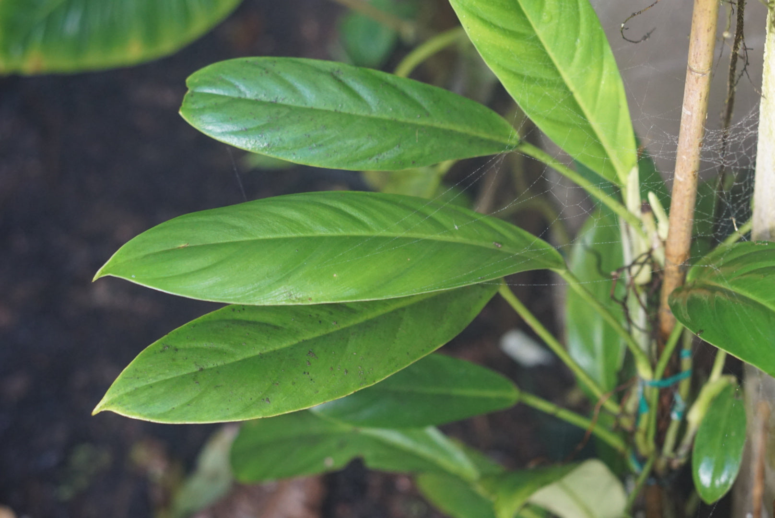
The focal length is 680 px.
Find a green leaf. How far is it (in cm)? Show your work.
Location: (328, 250)
Endpoints: (111, 257), (548, 246)
Size in the image = sqrt((548 - 111)^2 + (257 - 246)^2) = 437 px
Real size ≈ 15.9 cm
Distance = focal length * real size / size in the image = 680 * 15.9 / 437 = 24.7 cm
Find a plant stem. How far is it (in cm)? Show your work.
Location: (557, 349)
Endpoints: (500, 288), (619, 413)
Size in the image = sqrt((619 - 500)^2 + (413 - 288)^2) = 173 px
Real size ≈ 8.3 cm
Distance = focal length * real size / size in the image = 680 * 8.3 / 173 = 32.6 cm
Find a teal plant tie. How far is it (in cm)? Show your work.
Location: (668, 380)
Endpoints: (647, 384), (690, 374)
Size in the image = sqrt((690 - 647)^2 + (384 - 374)^2) = 44 px
Real size ≈ 2.0 cm
Distance = focal length * real size / size in the image = 680 * 2.0 / 44 = 30.9 cm
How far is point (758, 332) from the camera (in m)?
0.22
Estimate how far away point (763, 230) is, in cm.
26.6
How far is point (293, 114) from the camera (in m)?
0.28
